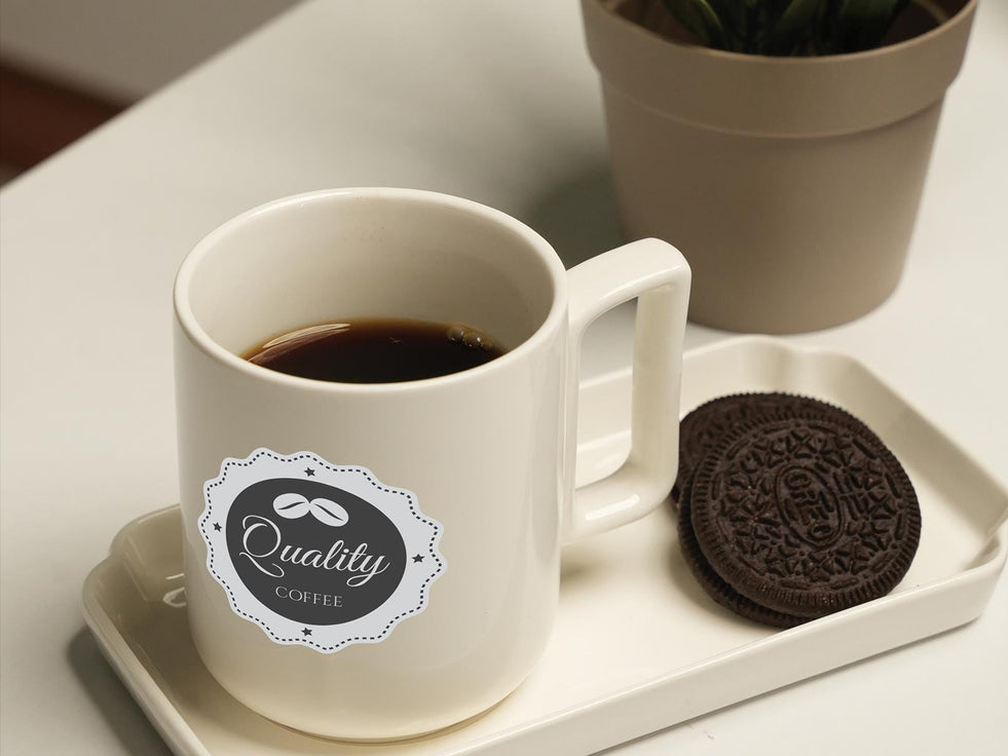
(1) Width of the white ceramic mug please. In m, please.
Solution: 0.082
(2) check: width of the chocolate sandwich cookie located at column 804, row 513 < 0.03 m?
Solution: No
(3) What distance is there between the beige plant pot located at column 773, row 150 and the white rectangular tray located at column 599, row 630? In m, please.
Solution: 0.114
